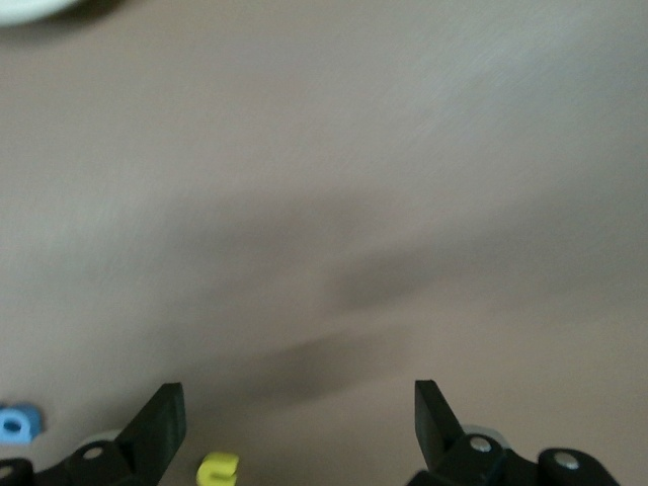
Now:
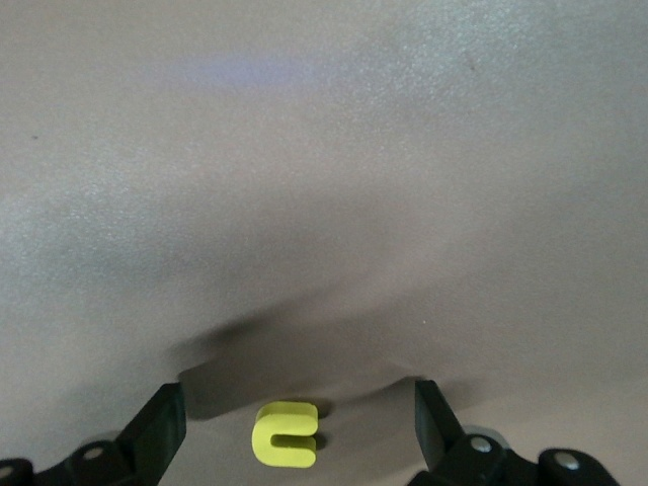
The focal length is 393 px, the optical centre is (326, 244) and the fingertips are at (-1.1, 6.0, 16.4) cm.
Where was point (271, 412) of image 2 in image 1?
[210, 459]
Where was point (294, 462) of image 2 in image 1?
out of view
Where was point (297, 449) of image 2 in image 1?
[222, 482]
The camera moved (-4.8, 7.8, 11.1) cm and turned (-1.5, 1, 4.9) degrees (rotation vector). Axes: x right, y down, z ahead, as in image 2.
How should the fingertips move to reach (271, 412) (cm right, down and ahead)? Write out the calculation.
Same point in image 1: (210, 459)
Lens distortion: small
With the camera's turn undone = (210, 459) rotated by (1.5, -1, -4.9) degrees = (222, 456)
Disparity in x = 222 − 271 = -49 px
Pixels from centre = 222 − 326 = -104 px
Depth = (focal length × move right − pixels from centre × move ahead) ÷ disparity = (393 × (-4.8) − (-104) × 11.1) ÷ (-49) = (-1886.4 − (-1154.4)) ÷ (-49) = -732 ÷ (-49) = 14.9 cm
Right of the camera = (x − centre x) × depth ÷ focal length = (271 − 326) × 14.9 ÷ 393 = -2.1 cm
Down from the camera = (y − centre y) × depth ÷ focal length = (412 − 244) × 14.9 ÷ 393 = 6.4 cm
Offset = (right, down, depth) − fingertips = (-2.1, 6.4, 14.9) − (-1.1, 6.0, 16.4) = (-1.0, 0.4, -1.5) cm
Between the fingers? yes
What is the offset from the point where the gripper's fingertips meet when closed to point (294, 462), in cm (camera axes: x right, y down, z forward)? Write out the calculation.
Same point in image 1: out of view, so can't triangulate
Depth ≈ 14.5 cm
Right of the camera = (x − centre x) × depth ÷ focal length = (294 − 326) × 14.5 ÷ 393 = -1.2 cm
Down from the camera = (y − centre y) × depth ÷ focal length = (462 − 244) × 14.5 ÷ 393 = 8.0 cm
Offset = (right, down, depth) − fingertips = (-1.2, 8.0, 14.5) − (-1.1, 6.0, 16.4) = (-0.1, 2.0, -1.9) cm
Between the fingers? no
